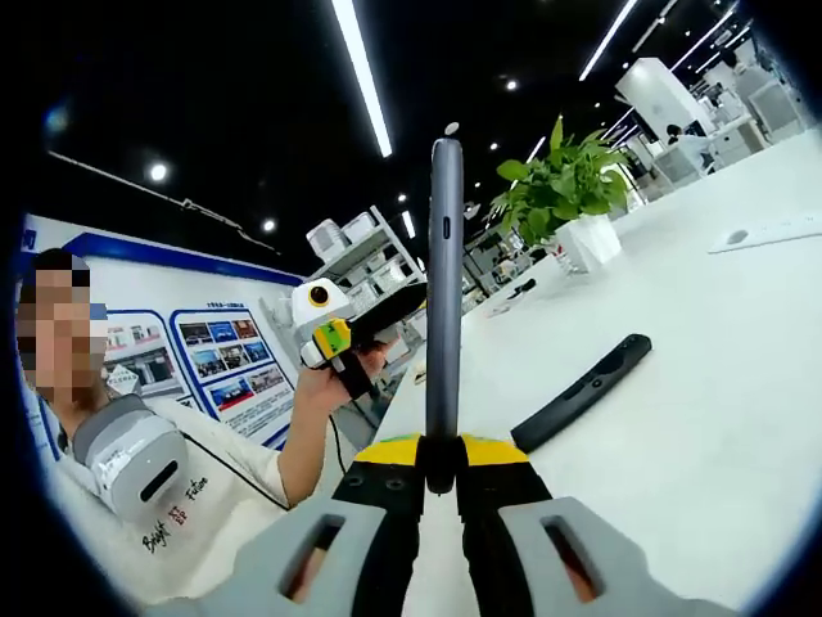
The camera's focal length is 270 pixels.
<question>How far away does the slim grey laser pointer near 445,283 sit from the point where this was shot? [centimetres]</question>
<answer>9.9</answer>
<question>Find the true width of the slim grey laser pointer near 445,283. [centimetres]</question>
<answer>1.2</answer>
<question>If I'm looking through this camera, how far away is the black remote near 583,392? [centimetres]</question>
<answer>19.5</answer>
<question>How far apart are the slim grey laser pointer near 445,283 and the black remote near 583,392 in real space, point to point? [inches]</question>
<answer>6.8</answer>
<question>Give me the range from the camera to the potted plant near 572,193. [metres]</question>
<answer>0.443</answer>
